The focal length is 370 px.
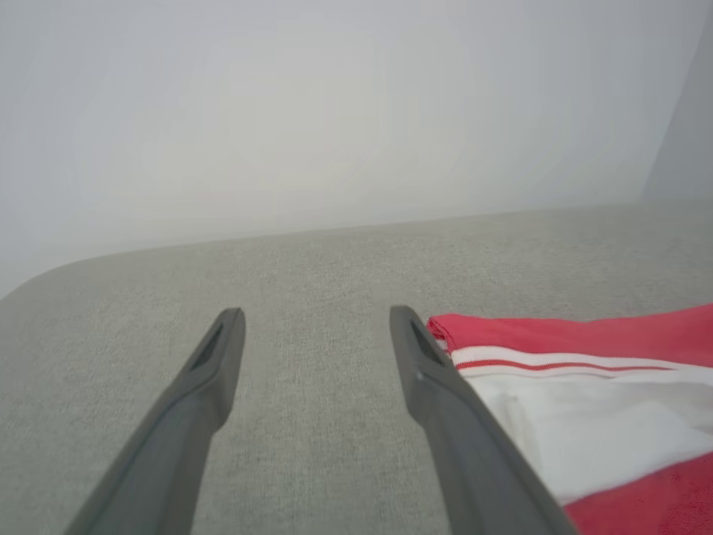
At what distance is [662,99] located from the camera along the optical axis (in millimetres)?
631

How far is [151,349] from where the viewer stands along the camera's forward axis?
274 millimetres

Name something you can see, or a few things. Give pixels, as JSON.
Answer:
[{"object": "garment", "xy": [628, 401]}]

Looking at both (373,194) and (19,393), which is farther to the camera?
(373,194)

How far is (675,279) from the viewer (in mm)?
325

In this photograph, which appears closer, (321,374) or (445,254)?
(321,374)

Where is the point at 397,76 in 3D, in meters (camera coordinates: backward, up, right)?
(-0.527, 0.277, 0.059)

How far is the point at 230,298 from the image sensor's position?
32.6 cm

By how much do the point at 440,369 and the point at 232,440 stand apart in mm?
173

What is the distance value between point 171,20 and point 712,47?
81.8 cm

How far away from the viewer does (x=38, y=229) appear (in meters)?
0.52

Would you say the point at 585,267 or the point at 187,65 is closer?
the point at 585,267

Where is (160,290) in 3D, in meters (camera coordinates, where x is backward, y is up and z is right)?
(-0.347, -0.023, -0.194)

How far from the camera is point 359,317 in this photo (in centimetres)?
29.1

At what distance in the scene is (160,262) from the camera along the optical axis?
40.5 cm

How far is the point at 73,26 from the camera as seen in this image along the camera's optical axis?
40.8cm

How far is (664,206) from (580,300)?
0.29m

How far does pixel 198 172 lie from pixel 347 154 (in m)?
0.23
